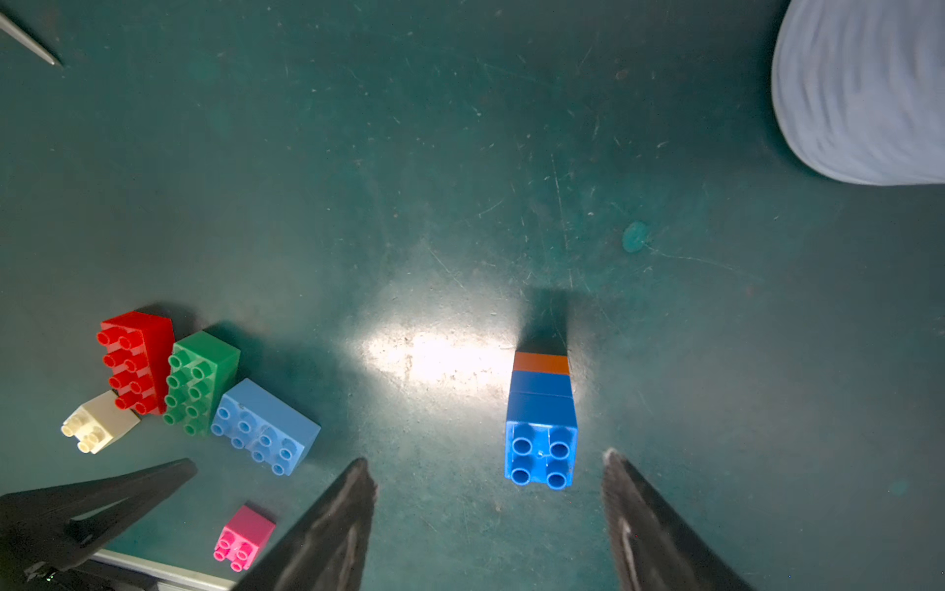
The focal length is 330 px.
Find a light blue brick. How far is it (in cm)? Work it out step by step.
Pixel: (264, 427)
Edge pixels: (221, 400), (305, 454)
Size in the image = sqrt((305 - 221)^2 + (454 - 400)^2) = 100 px
Real size ≈ 6.8 cm
Distance from the camera = focal length * real size / size in the image = 330 * 6.8 / 100 = 22.4 cm
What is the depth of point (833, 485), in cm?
19.5
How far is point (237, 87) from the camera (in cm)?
19.1
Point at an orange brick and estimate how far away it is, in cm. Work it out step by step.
Pixel: (529, 362)
Edge pixels: (514, 360), (568, 365)
Size in the image = sqrt((568 - 514)^2 + (365 - 360)^2) = 54 px
Real size ≈ 3.1 cm
Distance from the camera = focal length * real size / size in the image = 330 * 3.1 / 54 = 18.9 cm
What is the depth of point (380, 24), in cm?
16.9
